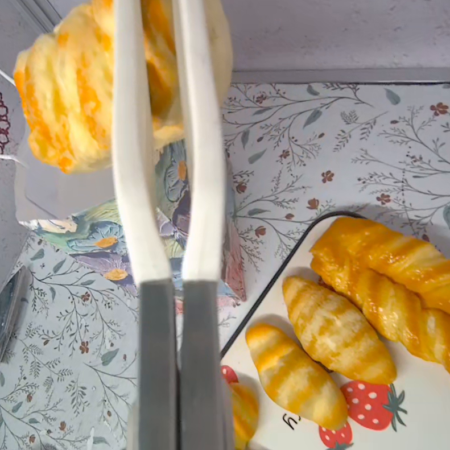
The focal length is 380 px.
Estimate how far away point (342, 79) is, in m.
0.549
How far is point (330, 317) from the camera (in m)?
0.391
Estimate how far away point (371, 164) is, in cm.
48.3
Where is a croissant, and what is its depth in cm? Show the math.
Position in the image: (340, 341)
Opposite edges: (311, 356), (359, 311)
Size in pixels = √((359 − 311)² + (356 − 311)²) = 66 px
Physical size ≈ 6.5 cm
Depth = focal length × physical size / size in pixels = 380 × 6.5 / 66 = 37.4 cm
